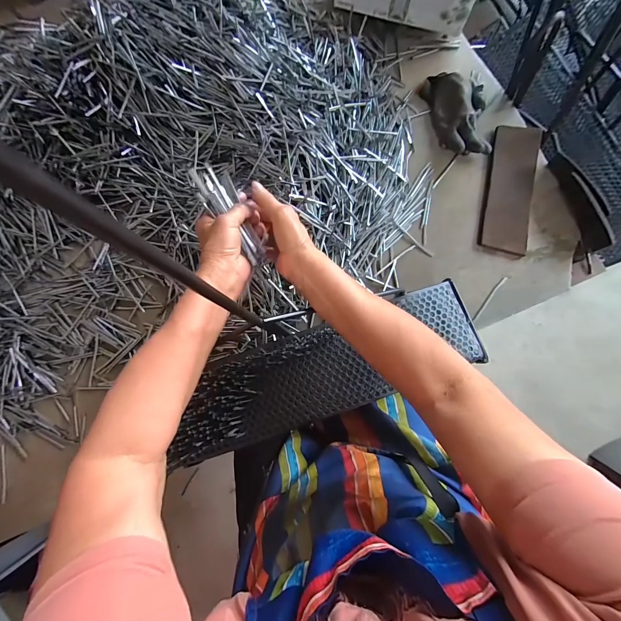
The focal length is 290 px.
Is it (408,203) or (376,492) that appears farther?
(408,203)

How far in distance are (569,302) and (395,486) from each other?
1274 mm

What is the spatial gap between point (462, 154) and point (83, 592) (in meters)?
0.773

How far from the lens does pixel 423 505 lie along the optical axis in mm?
358

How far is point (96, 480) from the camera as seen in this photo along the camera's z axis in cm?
24.2

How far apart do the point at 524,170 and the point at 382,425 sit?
1.831 feet

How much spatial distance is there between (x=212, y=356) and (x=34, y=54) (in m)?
0.651

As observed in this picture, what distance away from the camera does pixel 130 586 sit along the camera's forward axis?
0.636 feet

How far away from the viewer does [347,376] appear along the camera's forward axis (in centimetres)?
46.3

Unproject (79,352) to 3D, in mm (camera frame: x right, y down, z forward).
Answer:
(-463, 84, 589)

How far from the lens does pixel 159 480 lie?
280 mm

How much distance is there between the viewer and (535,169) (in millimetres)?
573

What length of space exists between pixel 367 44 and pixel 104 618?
36.46 inches

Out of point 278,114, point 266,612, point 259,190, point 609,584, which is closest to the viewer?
point 609,584

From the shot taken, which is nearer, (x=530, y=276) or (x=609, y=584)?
(x=609, y=584)

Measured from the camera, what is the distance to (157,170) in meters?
0.596

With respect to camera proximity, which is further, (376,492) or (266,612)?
(376,492)

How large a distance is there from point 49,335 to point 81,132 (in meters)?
0.401

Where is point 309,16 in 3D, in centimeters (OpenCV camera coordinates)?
(-0.2, -62.3, 62.2)

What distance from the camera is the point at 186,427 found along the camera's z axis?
17.11 inches

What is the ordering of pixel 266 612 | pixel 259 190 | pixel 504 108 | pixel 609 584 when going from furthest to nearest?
pixel 504 108
pixel 259 190
pixel 266 612
pixel 609 584

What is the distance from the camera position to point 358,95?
58.2 cm

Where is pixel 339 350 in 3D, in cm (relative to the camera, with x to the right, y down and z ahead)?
(4.6, 6.4, 47.2)
